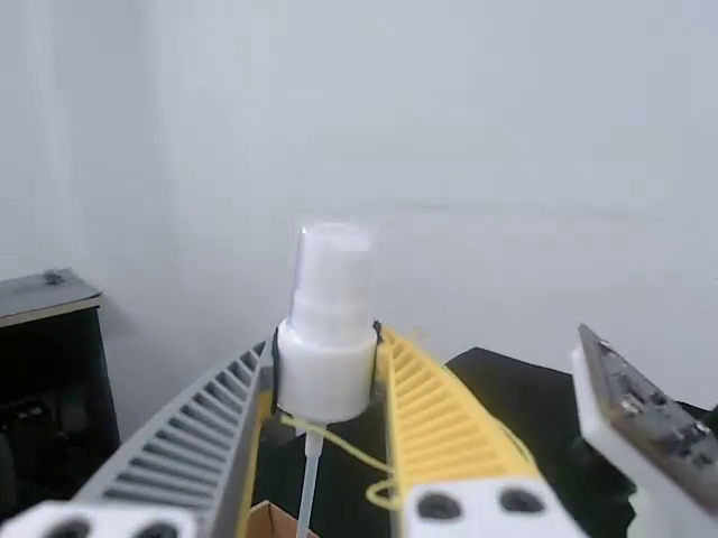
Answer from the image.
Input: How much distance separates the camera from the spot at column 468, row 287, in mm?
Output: ~685 mm.
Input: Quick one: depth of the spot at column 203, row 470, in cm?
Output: ~8.5 cm.
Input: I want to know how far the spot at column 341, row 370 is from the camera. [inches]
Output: ~4.7 in.
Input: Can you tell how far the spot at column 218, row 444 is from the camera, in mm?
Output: ~92 mm.
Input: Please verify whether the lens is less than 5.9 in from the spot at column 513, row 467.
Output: Yes.
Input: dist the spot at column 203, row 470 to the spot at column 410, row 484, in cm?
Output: ~3.4 cm.
